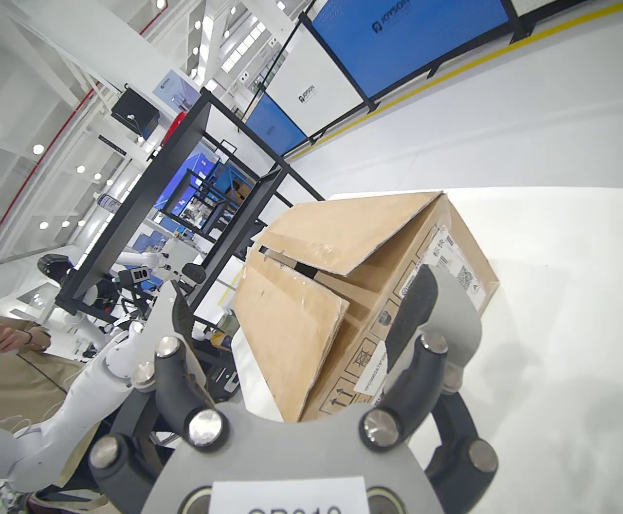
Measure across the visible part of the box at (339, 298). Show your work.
Physical span ≈ 26.9 cm
Opposite edges: (252, 351), (464, 225)
Apparent span = √((464 − 252)² + (351 − 225)²) = 247 px
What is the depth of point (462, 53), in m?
1.811
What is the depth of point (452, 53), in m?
1.852
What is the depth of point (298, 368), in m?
0.199
